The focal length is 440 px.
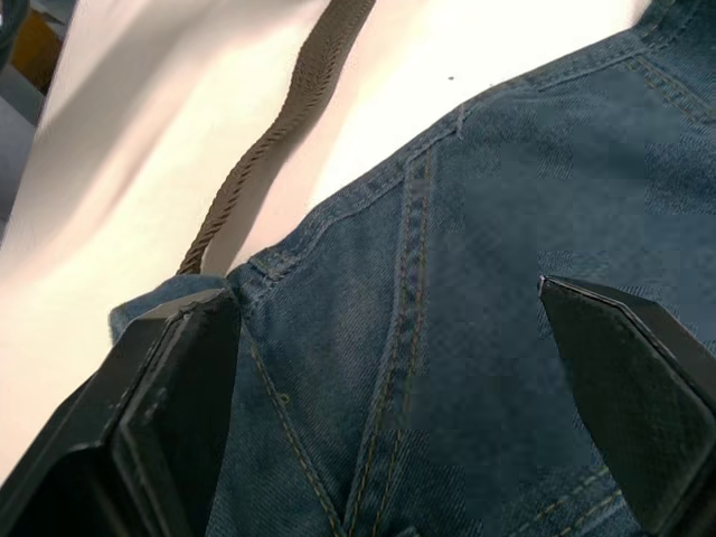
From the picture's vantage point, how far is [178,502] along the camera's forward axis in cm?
6.2

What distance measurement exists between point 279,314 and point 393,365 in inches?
1.71

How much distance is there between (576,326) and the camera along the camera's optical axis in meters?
0.087

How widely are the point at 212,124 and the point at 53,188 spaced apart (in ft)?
0.345

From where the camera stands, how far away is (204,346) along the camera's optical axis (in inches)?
2.90

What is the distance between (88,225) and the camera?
0.225 metres

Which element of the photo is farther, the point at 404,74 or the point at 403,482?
the point at 404,74

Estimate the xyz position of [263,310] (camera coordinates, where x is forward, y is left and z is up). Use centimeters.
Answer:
(15.0, 3.2, -1.6)

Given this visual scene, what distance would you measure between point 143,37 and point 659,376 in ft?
1.179

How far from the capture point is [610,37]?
0.609ft

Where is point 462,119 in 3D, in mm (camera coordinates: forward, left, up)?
(176, -43, 58)

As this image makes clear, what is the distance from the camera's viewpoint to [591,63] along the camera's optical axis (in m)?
0.181

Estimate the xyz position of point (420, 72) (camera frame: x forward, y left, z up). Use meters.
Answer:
(0.207, -0.030, 0.091)

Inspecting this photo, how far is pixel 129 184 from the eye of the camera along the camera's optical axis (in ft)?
0.760

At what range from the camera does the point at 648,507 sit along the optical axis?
67mm

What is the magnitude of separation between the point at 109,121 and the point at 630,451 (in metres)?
0.306

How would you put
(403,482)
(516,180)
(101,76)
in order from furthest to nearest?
(101,76)
(516,180)
(403,482)

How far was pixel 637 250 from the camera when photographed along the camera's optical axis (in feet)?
0.451

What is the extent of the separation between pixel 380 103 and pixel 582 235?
10.9 centimetres

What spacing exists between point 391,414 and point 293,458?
31 millimetres

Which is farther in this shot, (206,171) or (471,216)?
(206,171)

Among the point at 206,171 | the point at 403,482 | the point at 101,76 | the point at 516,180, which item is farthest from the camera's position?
the point at 101,76
